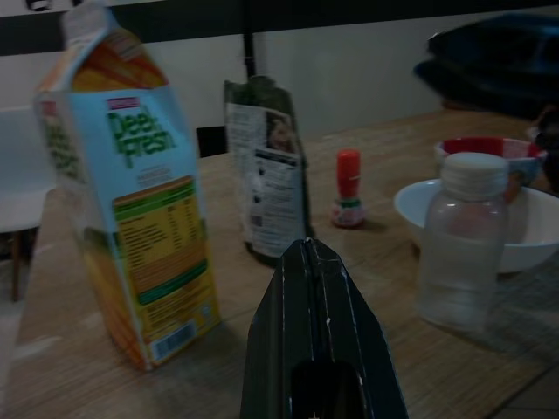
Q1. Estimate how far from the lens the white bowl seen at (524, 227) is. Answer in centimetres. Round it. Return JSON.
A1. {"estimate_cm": 36}

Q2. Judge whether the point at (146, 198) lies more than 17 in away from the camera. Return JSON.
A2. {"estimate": false}

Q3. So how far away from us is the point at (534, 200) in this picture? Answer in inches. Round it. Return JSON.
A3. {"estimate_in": 14}

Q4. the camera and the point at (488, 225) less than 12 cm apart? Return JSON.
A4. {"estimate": false}

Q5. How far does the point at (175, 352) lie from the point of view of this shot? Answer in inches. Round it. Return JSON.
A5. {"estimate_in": 10}

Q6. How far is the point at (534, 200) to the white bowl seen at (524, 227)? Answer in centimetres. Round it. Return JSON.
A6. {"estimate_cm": 3}

